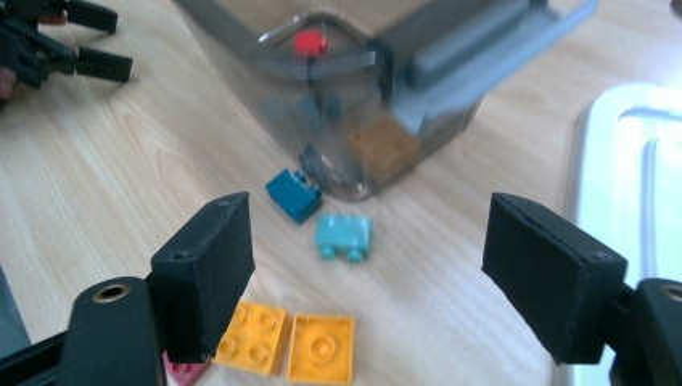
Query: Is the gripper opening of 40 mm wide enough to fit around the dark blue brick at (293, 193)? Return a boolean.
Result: True
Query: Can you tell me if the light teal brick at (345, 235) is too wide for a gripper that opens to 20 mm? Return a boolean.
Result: True
